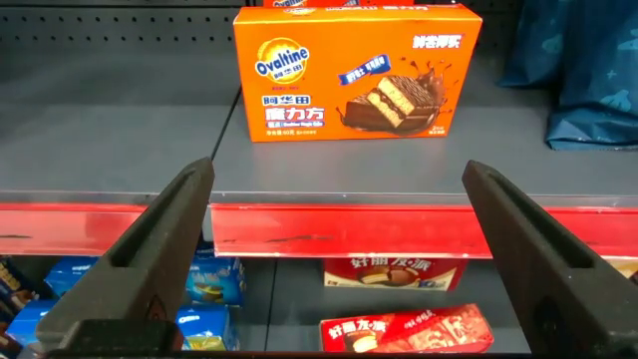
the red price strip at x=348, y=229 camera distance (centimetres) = 26
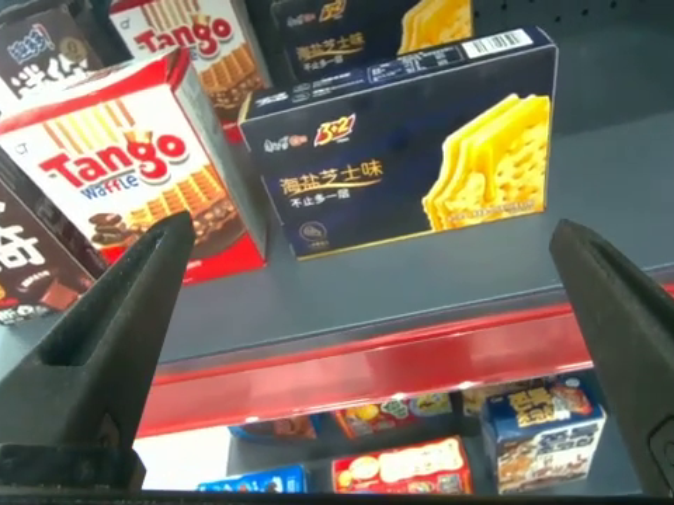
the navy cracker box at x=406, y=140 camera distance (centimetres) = 25
